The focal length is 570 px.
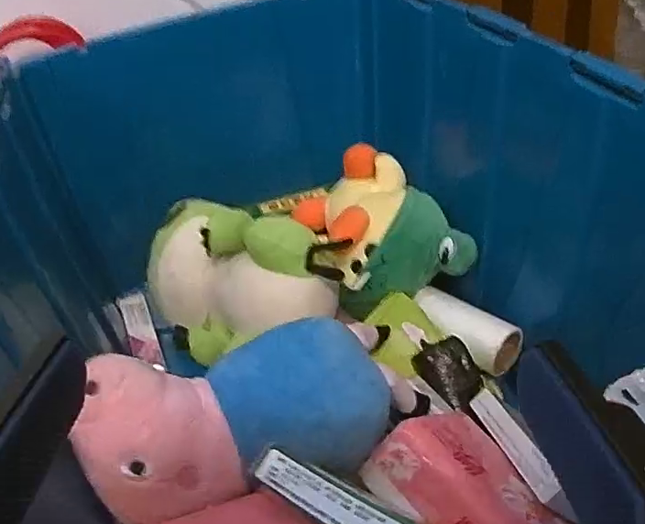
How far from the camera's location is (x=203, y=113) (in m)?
0.555

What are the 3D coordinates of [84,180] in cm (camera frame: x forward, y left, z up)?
(53.7, 24.4, 7.9)

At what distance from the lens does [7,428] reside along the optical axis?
0.081m

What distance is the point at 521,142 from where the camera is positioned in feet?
1.294

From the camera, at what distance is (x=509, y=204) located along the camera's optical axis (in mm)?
428

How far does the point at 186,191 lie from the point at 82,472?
1.290ft

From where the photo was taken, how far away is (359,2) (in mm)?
541

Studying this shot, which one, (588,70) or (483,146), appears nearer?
(588,70)

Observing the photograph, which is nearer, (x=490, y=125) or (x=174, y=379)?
(x=174, y=379)

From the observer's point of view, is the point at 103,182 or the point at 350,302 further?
the point at 103,182

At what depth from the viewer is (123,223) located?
22.89 inches

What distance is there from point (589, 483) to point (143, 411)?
0.216 m

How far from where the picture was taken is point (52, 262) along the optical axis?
37.3 centimetres

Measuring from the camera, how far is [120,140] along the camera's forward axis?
53.2 cm

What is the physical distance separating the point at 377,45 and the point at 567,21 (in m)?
0.472

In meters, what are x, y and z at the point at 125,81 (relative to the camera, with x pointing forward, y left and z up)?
(0.502, 0.191, 0.172)

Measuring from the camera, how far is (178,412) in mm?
264

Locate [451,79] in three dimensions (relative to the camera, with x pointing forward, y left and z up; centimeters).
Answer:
(45.4, -11.1, 15.3)

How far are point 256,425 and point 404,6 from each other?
0.392m

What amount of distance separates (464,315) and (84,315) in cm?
30.4

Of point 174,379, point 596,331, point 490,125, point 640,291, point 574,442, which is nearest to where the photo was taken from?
point 574,442

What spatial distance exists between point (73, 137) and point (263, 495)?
1.330 ft

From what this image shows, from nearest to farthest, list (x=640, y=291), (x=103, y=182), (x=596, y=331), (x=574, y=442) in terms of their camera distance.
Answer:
(x=574, y=442) → (x=640, y=291) → (x=596, y=331) → (x=103, y=182)
